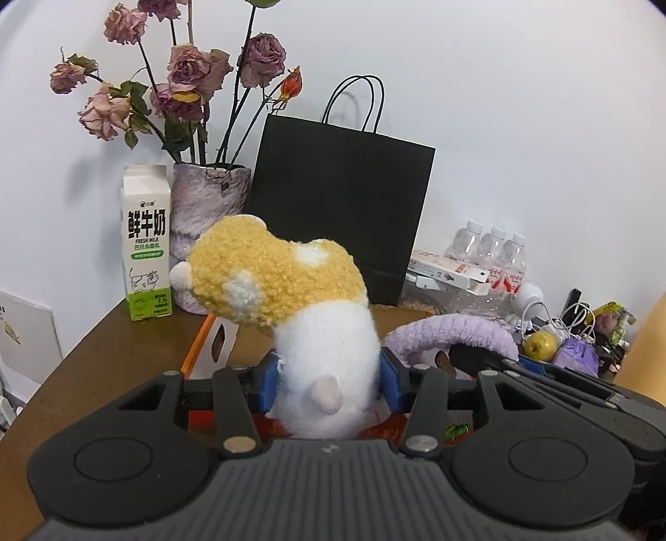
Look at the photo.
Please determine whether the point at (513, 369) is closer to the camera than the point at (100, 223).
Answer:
Yes.
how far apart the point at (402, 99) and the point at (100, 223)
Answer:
Approximately 65.9 cm.
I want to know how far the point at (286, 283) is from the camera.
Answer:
Approximately 14.2 cm.
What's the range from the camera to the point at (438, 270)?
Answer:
Approximately 48.1 cm.
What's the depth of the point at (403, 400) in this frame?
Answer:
Approximately 10.0 cm.
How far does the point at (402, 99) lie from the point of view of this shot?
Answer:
Approximately 49.1 cm.
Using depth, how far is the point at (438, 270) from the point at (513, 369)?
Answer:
Approximately 35.9 cm.
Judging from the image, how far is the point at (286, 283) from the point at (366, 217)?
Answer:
Approximately 32.8 cm.
